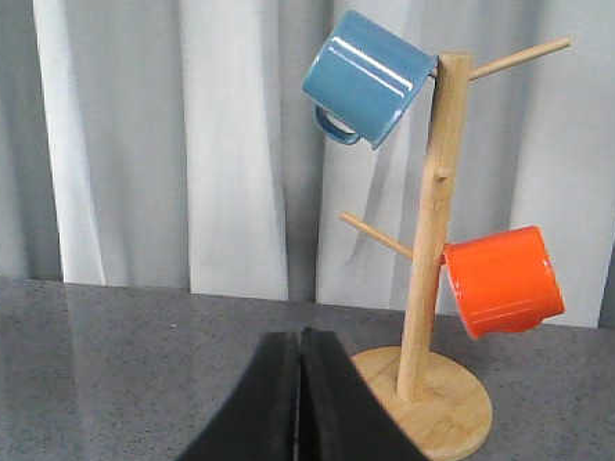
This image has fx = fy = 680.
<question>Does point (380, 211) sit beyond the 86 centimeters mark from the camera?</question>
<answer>no</answer>
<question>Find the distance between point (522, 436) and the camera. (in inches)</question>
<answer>That's 21.4 inches.</answer>
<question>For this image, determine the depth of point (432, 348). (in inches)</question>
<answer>It's roughly 25.3 inches from the lens.</answer>
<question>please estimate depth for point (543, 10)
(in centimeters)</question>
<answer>It's roughly 55.8 centimeters from the lens.</answer>
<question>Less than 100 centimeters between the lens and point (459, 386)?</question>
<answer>yes</answer>
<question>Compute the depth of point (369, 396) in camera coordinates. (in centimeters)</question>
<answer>Roughly 8.9 centimeters.</answer>
